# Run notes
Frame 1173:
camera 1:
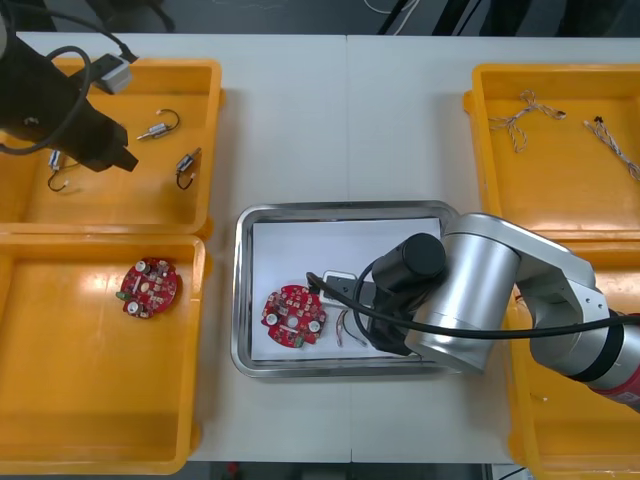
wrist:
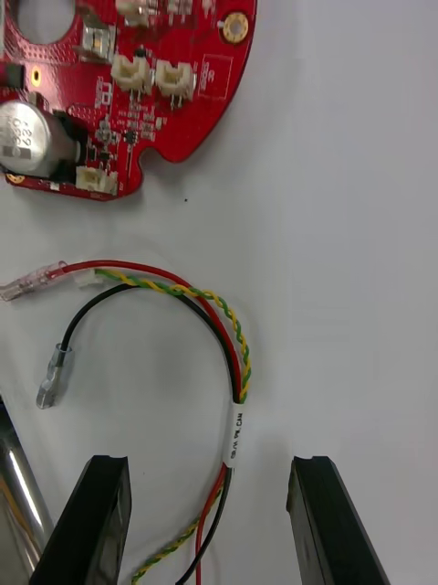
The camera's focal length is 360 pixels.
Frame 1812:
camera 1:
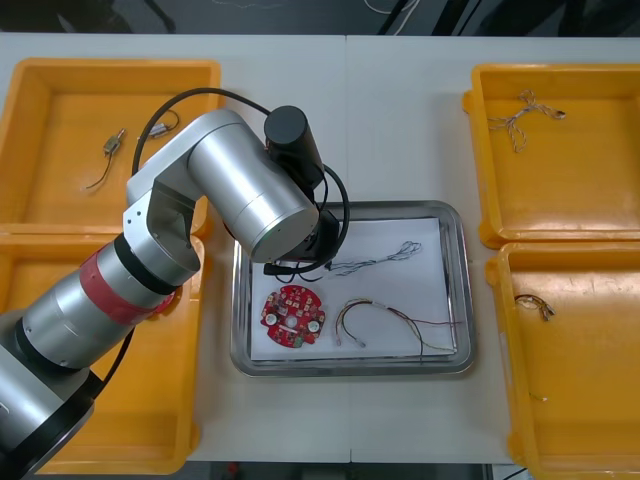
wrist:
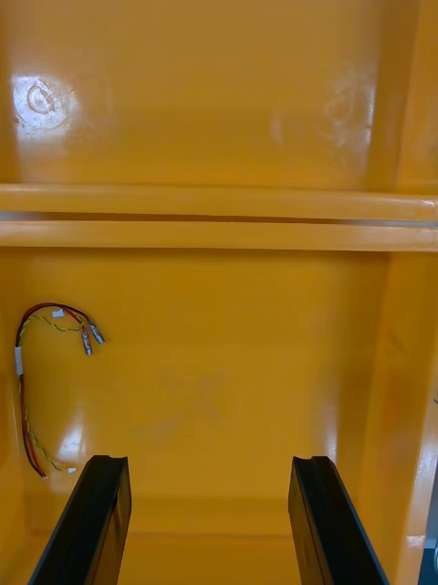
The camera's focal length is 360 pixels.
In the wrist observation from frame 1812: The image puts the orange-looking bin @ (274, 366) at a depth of 0.292 meters.
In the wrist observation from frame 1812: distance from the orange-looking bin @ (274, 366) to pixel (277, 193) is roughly 0.148 meters
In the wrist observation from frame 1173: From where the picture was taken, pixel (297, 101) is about 0.103 meters away.
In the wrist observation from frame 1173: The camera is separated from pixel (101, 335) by 0.117 meters.
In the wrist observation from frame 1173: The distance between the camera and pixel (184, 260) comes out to 0.112 meters.
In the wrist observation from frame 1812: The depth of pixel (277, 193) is 0.201 meters.
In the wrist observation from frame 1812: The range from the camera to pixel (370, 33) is 0.239 meters.
